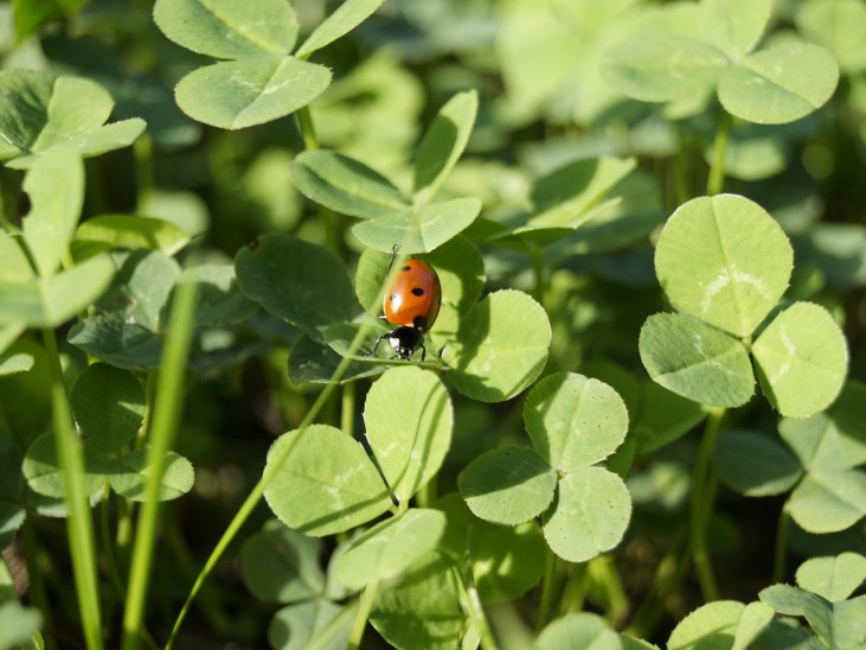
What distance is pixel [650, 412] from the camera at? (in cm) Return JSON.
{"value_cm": 12.4}
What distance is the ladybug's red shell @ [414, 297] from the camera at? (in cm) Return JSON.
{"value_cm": 11.3}
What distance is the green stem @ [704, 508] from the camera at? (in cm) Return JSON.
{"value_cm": 12.5}
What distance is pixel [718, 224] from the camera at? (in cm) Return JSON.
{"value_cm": 11.3}
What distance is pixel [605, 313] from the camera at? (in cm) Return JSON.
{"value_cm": 13.9}
